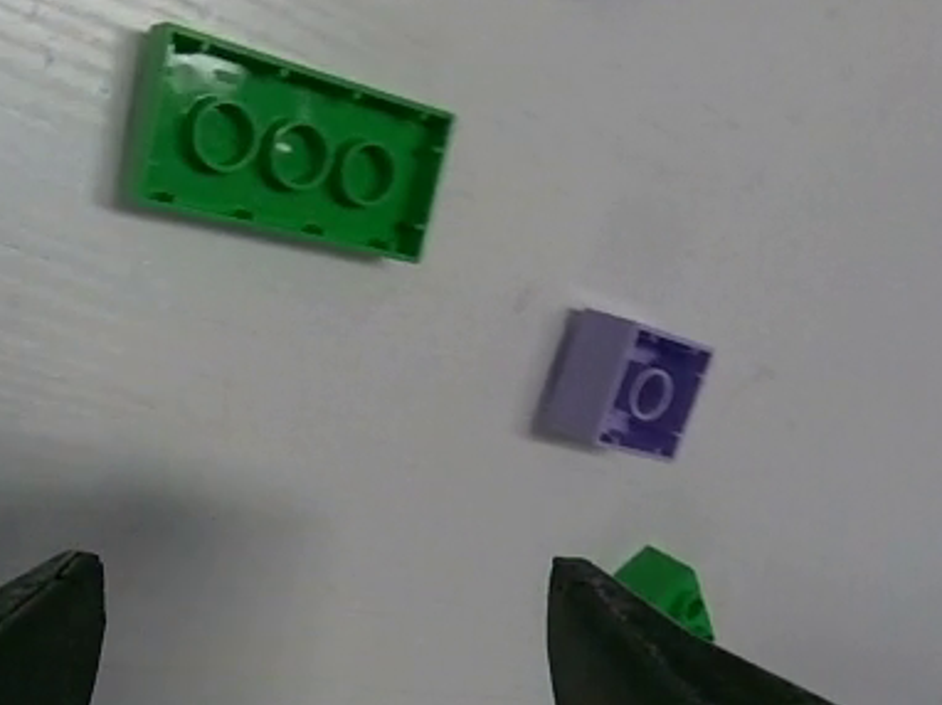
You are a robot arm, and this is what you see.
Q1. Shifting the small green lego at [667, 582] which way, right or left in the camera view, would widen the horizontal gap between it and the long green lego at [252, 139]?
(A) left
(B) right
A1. B

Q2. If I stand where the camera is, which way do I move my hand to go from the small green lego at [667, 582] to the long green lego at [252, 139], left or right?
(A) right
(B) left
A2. B

